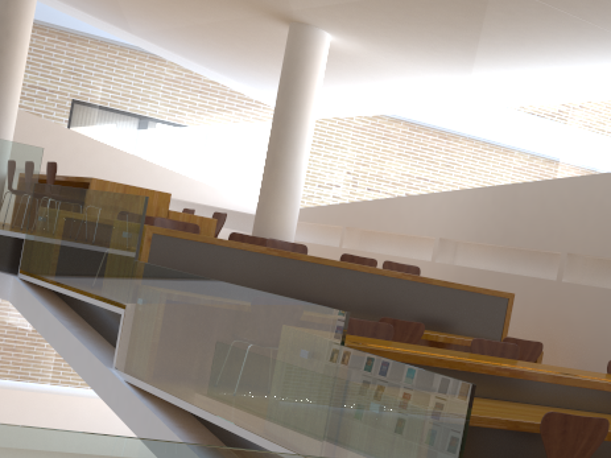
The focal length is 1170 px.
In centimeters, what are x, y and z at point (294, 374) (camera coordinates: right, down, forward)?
(-5, 76, 611)

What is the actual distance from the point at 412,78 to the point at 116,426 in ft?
20.6

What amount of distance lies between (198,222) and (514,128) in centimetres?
324

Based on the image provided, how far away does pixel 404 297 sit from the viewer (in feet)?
30.1

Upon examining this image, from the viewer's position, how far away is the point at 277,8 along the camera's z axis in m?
11.6

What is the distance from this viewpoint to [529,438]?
20.5 ft

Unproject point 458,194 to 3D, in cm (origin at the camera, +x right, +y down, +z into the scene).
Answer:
(159, -36, 1209)

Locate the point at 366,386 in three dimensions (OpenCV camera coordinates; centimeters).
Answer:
(29, 74, 552)

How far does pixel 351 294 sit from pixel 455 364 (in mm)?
2958

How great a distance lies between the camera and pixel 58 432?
4.24 metres

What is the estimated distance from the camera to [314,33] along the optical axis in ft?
38.7

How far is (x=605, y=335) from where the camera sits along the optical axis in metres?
9.62

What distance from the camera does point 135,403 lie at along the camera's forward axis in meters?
7.74

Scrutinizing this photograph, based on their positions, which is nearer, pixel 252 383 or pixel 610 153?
pixel 252 383

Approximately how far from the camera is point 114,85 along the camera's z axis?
15.6 meters

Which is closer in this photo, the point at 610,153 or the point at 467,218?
the point at 610,153

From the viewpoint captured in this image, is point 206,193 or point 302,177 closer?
point 302,177

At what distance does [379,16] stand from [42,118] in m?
6.10

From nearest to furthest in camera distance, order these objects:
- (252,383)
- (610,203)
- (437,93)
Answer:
(252,383), (610,203), (437,93)

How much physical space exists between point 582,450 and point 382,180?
8854 mm

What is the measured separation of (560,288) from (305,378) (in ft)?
15.9

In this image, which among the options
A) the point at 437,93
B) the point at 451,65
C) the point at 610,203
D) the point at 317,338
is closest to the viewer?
the point at 317,338

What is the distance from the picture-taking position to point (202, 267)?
8.47 meters
